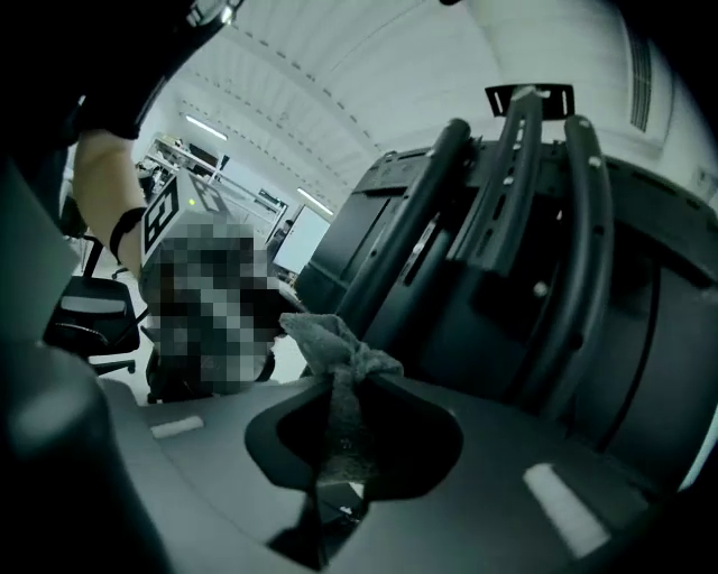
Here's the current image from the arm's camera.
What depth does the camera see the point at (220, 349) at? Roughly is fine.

0.08 meters

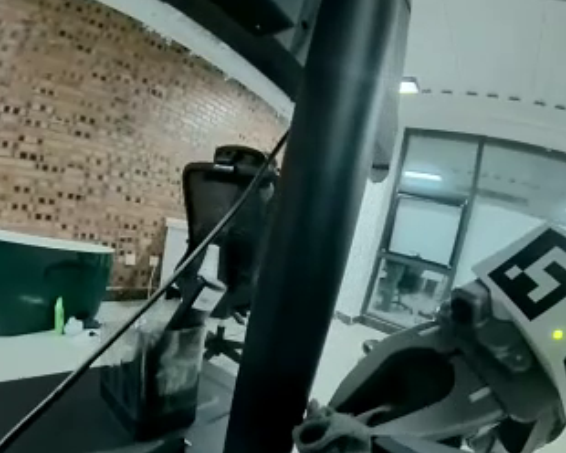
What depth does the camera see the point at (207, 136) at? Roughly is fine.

2.88 meters

